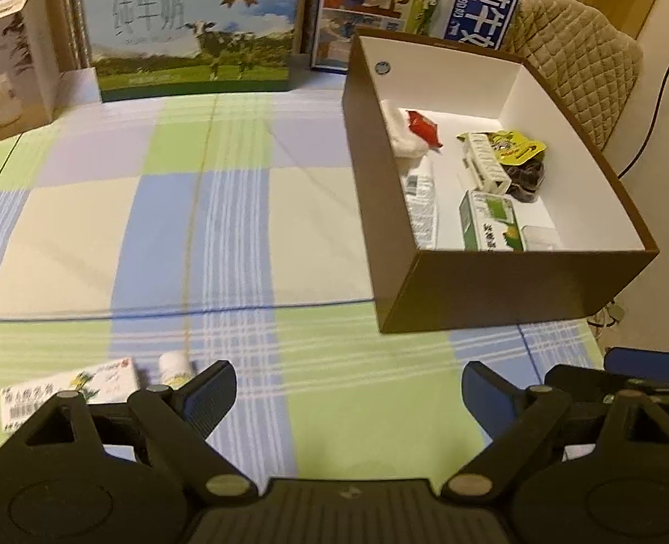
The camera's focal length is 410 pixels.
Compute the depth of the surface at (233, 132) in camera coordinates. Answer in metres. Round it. Around 0.47 m.
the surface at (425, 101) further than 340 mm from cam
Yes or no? yes
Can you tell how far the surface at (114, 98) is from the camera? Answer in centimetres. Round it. It's roughly 48 cm from the lens.
